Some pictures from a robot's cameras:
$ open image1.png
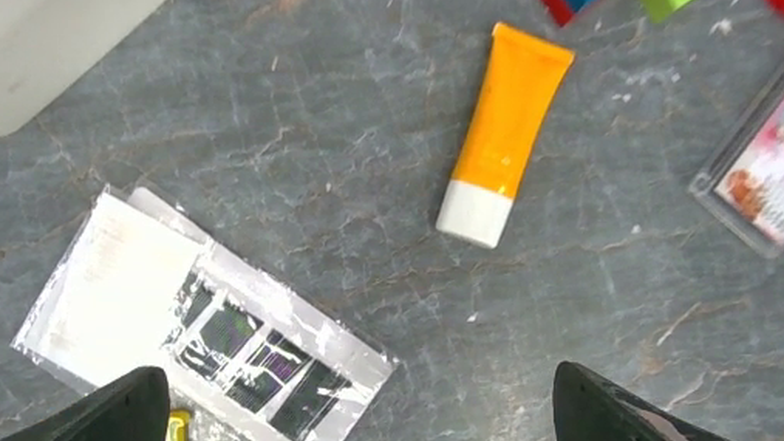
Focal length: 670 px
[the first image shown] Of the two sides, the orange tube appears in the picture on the right.
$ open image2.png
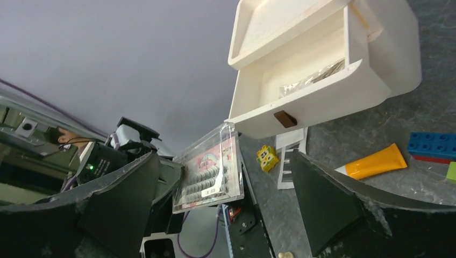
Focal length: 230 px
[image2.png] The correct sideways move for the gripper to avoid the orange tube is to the left.
